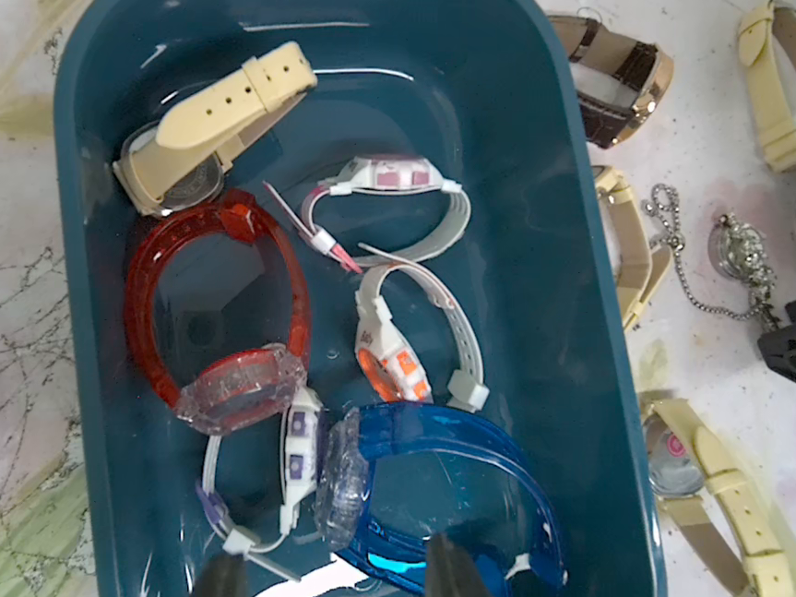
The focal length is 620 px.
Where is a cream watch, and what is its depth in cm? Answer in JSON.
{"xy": [174, 161], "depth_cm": 20.9}
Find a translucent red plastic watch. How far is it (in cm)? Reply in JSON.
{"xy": [248, 387], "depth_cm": 18.9}
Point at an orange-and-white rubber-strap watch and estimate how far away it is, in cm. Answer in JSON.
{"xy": [383, 349], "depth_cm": 21.7}
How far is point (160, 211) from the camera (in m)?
0.22
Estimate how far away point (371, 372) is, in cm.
23.5
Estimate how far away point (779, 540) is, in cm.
27.9
